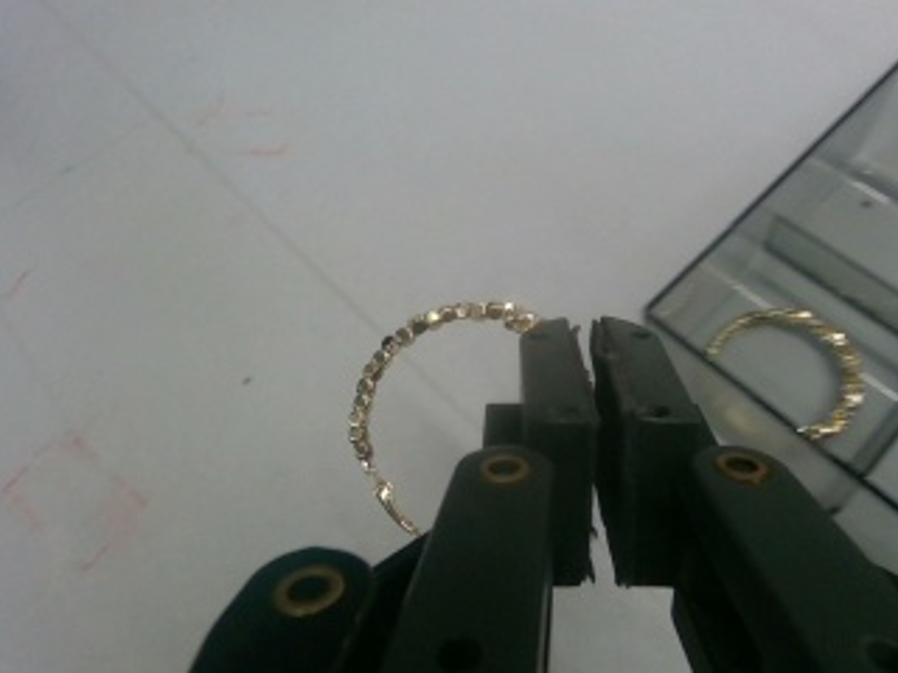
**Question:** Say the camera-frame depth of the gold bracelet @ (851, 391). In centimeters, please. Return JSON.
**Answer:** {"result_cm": 17.5}

